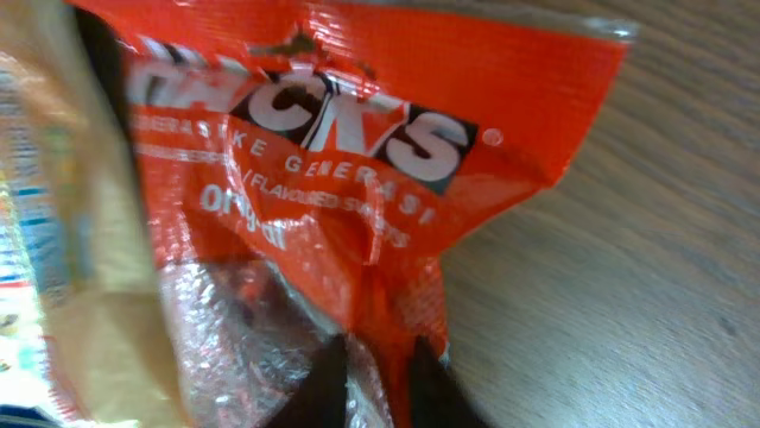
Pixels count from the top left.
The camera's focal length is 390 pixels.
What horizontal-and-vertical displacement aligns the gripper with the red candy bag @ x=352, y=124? Left 0.3 in, up 2.0 in.
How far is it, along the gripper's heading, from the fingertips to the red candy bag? 1.2 in.
